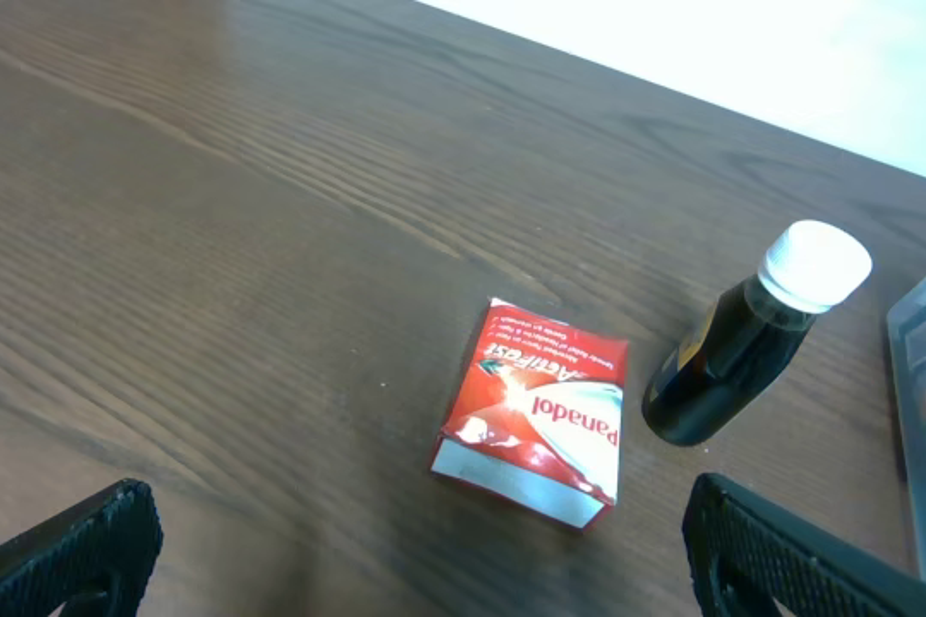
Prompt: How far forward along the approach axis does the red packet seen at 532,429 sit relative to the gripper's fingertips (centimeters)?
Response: The along-axis distance from the fingertips to the red packet seen at 532,429 works out to 10.7cm.

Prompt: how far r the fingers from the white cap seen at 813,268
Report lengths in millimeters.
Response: Measured from the fingertips, the white cap seen at 813,268 is 184mm away.

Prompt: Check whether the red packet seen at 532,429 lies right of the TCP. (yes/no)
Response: Yes

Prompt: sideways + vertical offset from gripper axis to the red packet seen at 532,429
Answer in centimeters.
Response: The sideways and vertical offset from the gripper's axis to the red packet seen at 532,429 is 5.0cm to the right and 6.8cm down.

